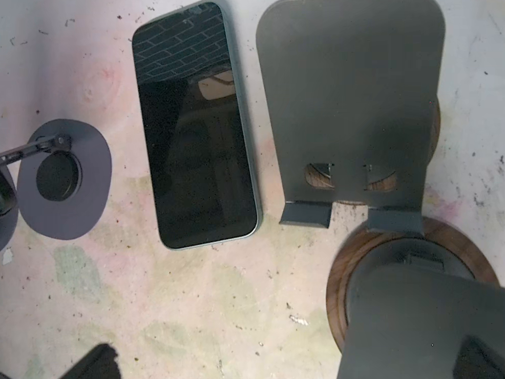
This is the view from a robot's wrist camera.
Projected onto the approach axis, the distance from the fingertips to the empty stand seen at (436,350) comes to 1.9 cm.
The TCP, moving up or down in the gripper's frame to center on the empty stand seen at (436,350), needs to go 2.3 cm down.
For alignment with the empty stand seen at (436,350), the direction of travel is right.
